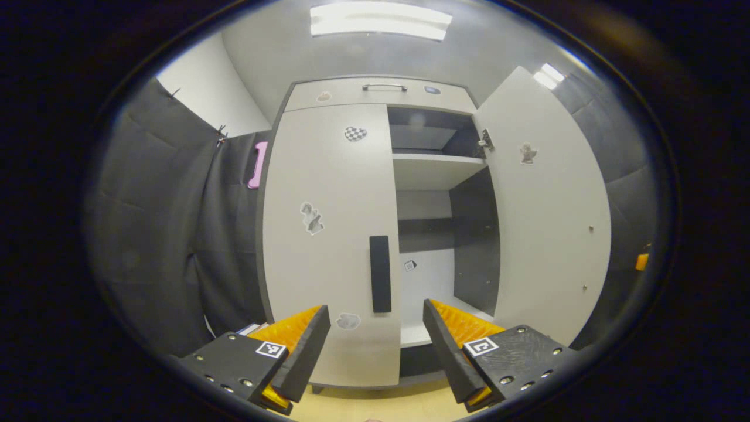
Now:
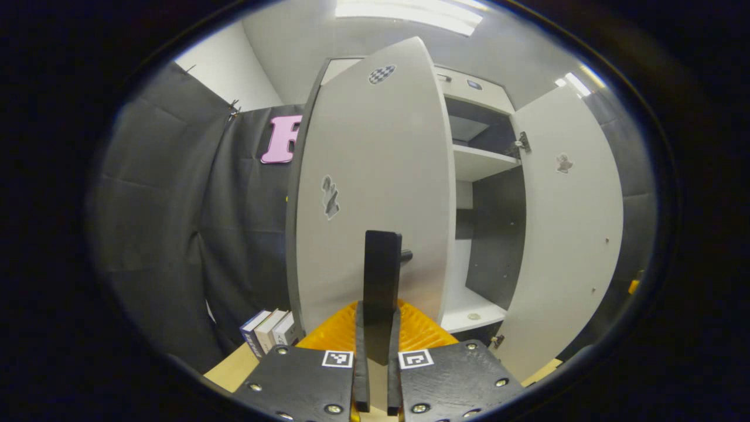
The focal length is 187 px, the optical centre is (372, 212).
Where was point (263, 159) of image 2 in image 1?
[250, 184]
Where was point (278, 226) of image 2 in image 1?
hidden
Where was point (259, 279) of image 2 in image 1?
[253, 294]
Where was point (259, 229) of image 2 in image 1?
[250, 249]
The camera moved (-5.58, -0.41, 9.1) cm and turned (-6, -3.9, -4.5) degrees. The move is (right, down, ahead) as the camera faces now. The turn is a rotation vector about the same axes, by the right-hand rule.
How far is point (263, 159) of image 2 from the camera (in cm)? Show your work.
Same point in image 1: (250, 184)
Lens distortion: too large to triangulate
Estimated depth ≈ 57.1 cm
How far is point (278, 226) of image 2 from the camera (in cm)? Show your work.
Same point in image 1: hidden, so can't triangulate
Estimated depth ≈ 59.2 cm
